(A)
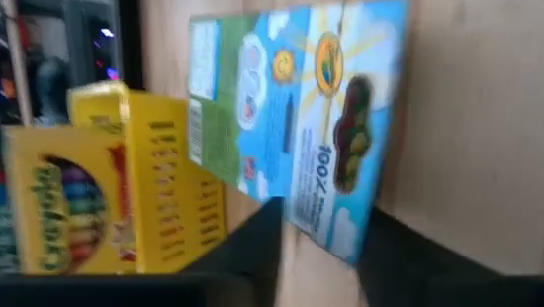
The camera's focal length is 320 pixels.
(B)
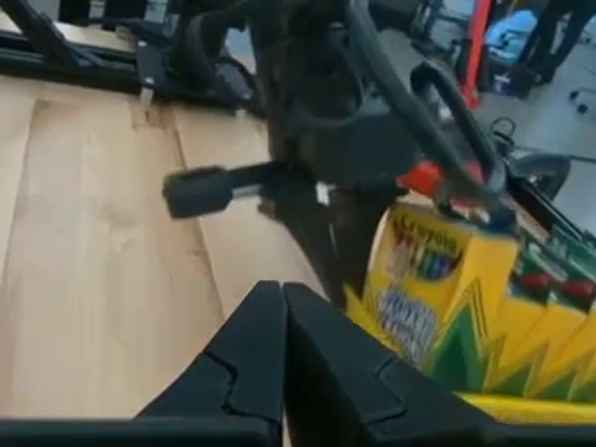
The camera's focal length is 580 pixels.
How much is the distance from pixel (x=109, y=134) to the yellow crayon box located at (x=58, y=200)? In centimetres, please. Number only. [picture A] 3.8
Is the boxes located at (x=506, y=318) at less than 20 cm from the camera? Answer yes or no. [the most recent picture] no
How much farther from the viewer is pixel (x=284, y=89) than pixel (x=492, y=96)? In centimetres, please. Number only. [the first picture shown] 2.1
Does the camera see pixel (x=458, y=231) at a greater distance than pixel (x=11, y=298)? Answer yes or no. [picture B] no
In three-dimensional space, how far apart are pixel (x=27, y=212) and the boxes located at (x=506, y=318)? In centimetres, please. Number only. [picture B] 31.6
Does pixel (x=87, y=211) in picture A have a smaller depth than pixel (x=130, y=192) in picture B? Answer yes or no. yes
